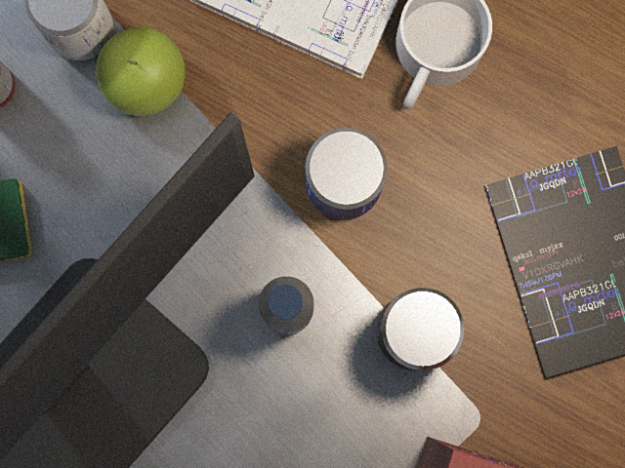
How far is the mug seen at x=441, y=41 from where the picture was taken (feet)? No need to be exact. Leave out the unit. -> 5
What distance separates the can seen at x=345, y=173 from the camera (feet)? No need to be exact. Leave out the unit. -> 5
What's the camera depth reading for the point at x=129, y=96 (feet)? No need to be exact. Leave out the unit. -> 5
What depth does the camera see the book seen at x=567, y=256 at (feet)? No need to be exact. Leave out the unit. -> 5
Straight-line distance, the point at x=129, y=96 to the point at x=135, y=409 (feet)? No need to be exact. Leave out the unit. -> 1
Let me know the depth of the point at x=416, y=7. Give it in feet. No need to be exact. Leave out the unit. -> 5
